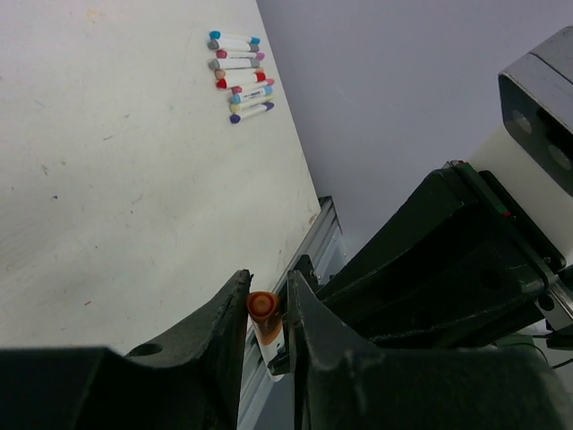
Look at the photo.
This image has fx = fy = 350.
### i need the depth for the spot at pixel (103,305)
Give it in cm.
27.8 cm.

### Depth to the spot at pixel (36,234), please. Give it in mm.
240 mm.

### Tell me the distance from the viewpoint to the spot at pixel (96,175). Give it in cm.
28.5 cm.

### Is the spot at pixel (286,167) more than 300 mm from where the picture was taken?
Yes.

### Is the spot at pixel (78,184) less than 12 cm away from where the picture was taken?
No.

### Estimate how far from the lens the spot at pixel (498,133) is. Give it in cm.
14.5 cm.

